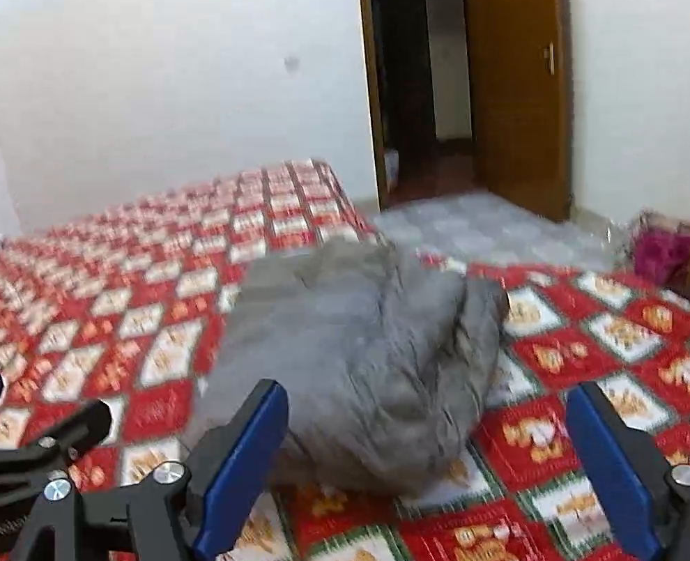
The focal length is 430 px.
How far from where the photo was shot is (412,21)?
11.395 feet

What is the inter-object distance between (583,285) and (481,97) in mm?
2475

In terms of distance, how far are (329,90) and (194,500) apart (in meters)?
2.549

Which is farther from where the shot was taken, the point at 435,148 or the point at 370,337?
the point at 435,148

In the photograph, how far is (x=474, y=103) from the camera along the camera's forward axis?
2.702 m

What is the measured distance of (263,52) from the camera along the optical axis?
2.183m

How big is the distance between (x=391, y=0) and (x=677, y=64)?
293.8 centimetres

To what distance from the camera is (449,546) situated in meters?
0.258

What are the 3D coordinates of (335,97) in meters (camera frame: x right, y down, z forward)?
(-0.085, -1.065, 2.372)

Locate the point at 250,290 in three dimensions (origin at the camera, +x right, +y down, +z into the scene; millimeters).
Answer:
(-114, 12, 512)

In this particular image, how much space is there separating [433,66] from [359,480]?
4237mm

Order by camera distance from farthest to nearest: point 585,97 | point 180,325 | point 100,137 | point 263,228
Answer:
1. point 100,137
2. point 585,97
3. point 263,228
4. point 180,325

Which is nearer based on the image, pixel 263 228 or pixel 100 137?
pixel 263 228

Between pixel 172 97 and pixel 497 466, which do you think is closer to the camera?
pixel 497 466

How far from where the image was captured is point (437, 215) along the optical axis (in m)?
2.588

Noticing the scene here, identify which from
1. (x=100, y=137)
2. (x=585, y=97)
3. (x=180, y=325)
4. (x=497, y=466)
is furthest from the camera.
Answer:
(x=100, y=137)

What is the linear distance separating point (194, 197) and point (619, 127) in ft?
5.994

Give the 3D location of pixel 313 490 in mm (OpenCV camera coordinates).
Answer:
(-32, 171, 323)

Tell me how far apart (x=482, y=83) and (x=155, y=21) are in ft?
6.906

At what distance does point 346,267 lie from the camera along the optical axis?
0.507 m

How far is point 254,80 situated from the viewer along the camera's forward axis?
2.239 m

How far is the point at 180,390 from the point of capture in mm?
505

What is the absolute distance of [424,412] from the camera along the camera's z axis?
0.973 ft
